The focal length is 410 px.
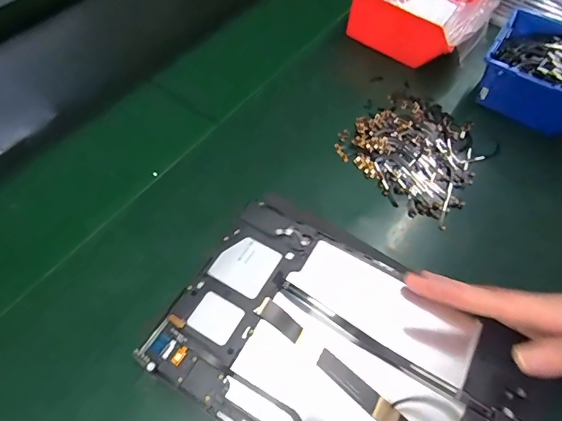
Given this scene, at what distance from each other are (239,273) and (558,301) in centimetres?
21.6

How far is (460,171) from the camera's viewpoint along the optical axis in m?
0.392

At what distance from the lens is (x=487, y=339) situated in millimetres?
281

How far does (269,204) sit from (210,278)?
3.05 inches

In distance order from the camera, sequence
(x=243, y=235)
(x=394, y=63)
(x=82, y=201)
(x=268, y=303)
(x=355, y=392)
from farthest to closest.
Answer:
1. (x=394, y=63)
2. (x=82, y=201)
3. (x=243, y=235)
4. (x=268, y=303)
5. (x=355, y=392)

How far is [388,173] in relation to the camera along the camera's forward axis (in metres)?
0.389

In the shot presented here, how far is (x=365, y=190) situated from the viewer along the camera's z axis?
38.6 centimetres

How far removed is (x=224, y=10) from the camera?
1.207m

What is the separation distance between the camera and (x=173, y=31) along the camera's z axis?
1219mm

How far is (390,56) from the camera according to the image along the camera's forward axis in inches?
18.67

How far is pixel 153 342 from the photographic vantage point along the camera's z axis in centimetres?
27.9

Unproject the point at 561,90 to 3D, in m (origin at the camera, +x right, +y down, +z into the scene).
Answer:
(0.260, -0.111, 0.368)

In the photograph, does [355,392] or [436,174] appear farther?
[436,174]

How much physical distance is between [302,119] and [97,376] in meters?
0.305

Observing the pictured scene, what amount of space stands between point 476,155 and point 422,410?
260 millimetres

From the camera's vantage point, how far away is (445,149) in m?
0.406

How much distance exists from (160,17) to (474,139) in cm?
107.3

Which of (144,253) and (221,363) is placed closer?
(221,363)

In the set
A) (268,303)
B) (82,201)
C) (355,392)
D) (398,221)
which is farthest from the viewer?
(82,201)

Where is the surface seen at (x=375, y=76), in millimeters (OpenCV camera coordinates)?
(111, -157, 472)

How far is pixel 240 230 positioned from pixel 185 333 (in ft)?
0.295

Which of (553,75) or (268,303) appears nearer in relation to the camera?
(268,303)

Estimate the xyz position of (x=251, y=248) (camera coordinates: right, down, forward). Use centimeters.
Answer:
(-2.2, 3.0, 32.2)
